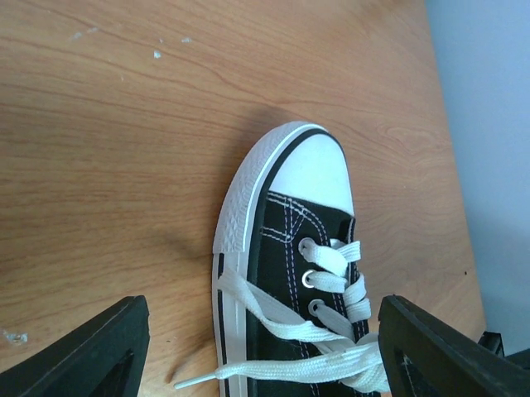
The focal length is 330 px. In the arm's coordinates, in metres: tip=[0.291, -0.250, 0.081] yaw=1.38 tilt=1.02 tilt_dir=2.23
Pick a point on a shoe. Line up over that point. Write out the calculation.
Shoe: pixel (291, 303)
Spot straight below the gripper: (149, 306)
Offset right in the image ~ 0.061 m
Offset up in the image ~ 0.000 m
Image right, in the arm's axes = (cos(yaw), sin(yaw)) = (cos(1.38), sin(1.38)) = (0.190, 0.982)
Image up, in the arm's axes = (-sin(yaw), cos(yaw)) = (-0.982, 0.190)
Move = offset right * image right + offset up * image up = 0.061 * (0.190, 0.982) + 0.000 * (-0.982, 0.190) = (0.012, 0.060) m
Goal = tip + move = (0.291, -0.250) + (0.012, 0.060) = (0.303, -0.190) m
Length of the move = sqrt(0.012**2 + 0.060**2) = 0.061 m
Lined up already (within 0.02 m)? 0.061 >= 0.02, so no
